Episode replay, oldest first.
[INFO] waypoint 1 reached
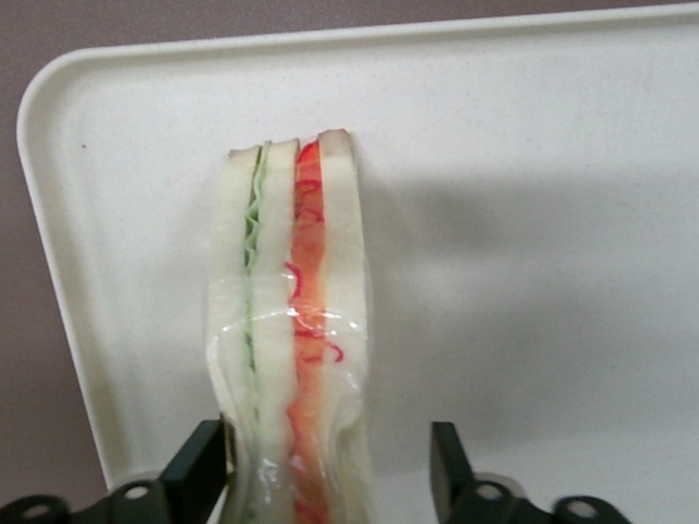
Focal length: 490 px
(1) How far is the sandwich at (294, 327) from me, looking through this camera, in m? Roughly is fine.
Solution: roughly 0.14 metres
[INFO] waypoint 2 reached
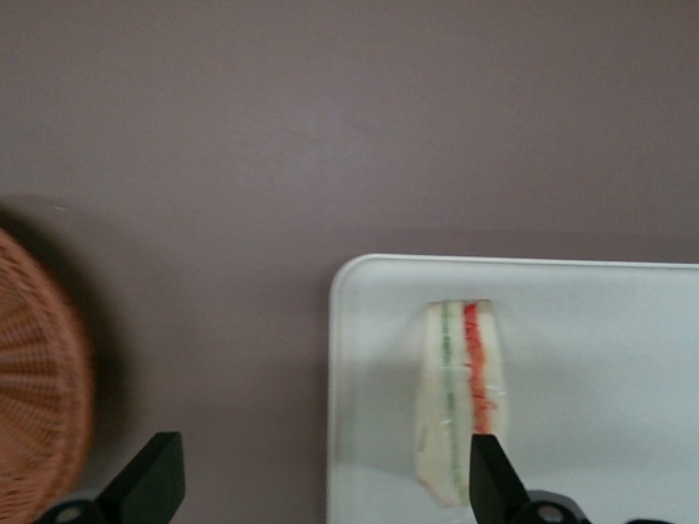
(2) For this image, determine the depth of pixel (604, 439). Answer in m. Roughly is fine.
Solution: roughly 0.38 metres
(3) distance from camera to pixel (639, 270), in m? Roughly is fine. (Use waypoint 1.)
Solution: roughly 0.20 metres
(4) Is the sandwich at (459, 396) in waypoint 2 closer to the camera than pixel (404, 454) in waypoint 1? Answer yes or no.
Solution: no
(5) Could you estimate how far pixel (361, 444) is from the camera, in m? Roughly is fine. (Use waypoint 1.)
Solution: roughly 0.13 metres
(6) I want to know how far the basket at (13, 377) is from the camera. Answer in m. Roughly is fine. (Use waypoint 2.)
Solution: roughly 0.39 metres
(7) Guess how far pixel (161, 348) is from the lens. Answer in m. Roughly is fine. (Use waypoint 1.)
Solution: roughly 0.21 metres
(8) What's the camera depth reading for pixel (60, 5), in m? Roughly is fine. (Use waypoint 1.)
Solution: roughly 0.18 metres
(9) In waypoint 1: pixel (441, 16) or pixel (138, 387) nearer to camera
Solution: pixel (441, 16)
